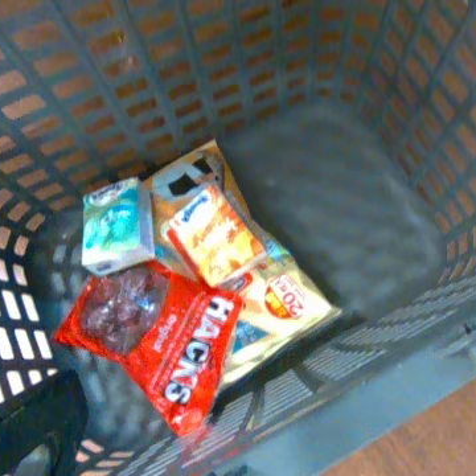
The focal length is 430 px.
Question: Treating the picture as a map oriented with south at the top, which is further south: the blue-green tissue pack or the red snack packet at pixel <172, 362>?
Answer: the blue-green tissue pack

Question: If the items were listed from top to bottom as they appear in the image, would the blue-green tissue pack come before the red snack packet at pixel <172, 362>?
Answer: yes

Question: To keep a napkin apart from the blue-green tissue pack, which side of the photo, right or left, should it be placed on?
Answer: right

